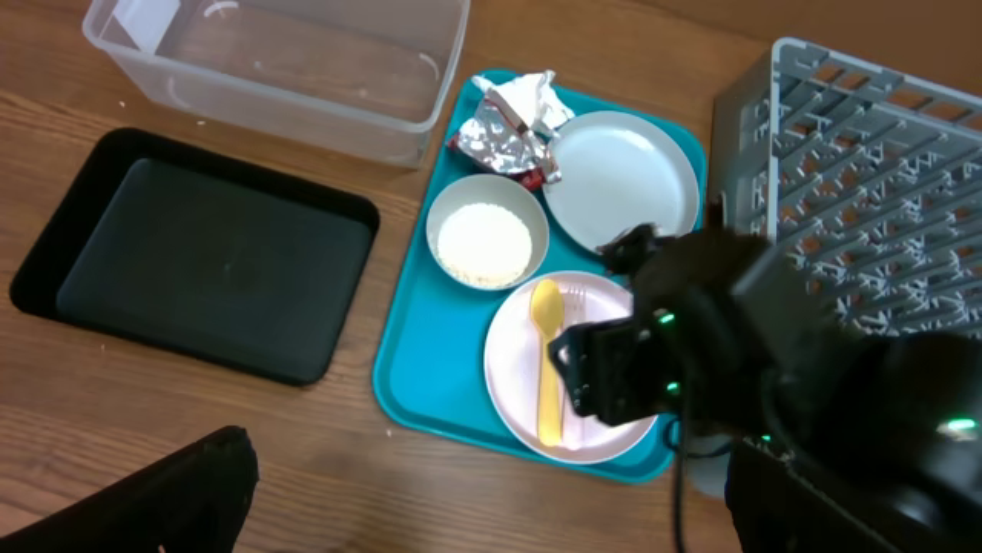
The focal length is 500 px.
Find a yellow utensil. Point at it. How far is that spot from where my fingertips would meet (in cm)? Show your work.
Where the fingertips would meet: pixel (487, 454), depth ≈ 9.5 cm
Yellow utensil: pixel (547, 298), depth ≈ 50.9 cm
Ahead = object depth - fingertip depth = 50.9 - 9.5 = 41.4 cm
Right of the fingertips ≈ 5.6 cm
Down from the fingertips ≈ -1.2 cm
Total distance = √(ahead² + right² + down²) = √(41.4² + 5.6² + (-1.2)²) = 41.8 cm
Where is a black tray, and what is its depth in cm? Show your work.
Position in the image: (200, 254)
Edge pixels: (167, 348), (224, 157)
Apparent size = √((224 - 167)² + (348 - 157)²) = 199 px
Actual size ≈ 19.2 cm
Distance from the camera = focal length × actual size / apparent size = 500 × 19.2 / 199 = 48.2 cm
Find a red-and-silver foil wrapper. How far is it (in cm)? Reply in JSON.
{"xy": [519, 115], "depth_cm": 52.1}
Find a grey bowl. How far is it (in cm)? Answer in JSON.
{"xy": [479, 189], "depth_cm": 51.5}
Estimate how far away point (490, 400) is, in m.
0.482
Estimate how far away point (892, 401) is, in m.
0.199
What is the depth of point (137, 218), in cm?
47.9
